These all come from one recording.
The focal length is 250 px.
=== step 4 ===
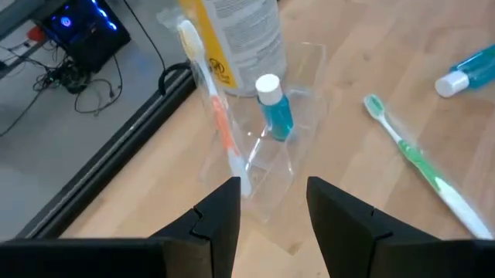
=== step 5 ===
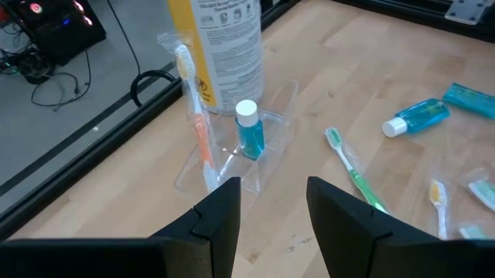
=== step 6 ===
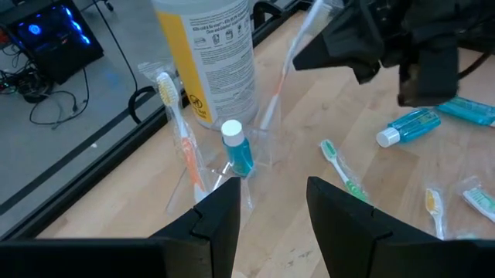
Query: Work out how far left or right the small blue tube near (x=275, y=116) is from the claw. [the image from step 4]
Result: Measured left/right from the fingertips, the small blue tube near (x=275, y=116) sits 1.6 centimeters right.
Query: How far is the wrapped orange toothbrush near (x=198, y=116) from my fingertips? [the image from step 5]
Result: From the end effector fingertips to the wrapped orange toothbrush near (x=198, y=116) it is 15.5 centimeters.
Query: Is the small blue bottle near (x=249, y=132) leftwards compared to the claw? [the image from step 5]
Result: Yes
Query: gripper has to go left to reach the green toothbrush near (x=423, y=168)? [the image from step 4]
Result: No
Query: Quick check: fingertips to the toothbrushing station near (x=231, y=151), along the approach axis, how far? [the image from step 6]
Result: Along the tool axis, the toothbrushing station near (x=231, y=151) sits beyond the tool tip by 16.9 centimeters.
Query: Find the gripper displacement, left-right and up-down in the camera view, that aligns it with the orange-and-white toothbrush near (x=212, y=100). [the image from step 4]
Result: The lateral and vertical move bringing the gripper in line with the orange-and-white toothbrush near (x=212, y=100) is 4.2 centimeters left and 1.4 centimeters up.
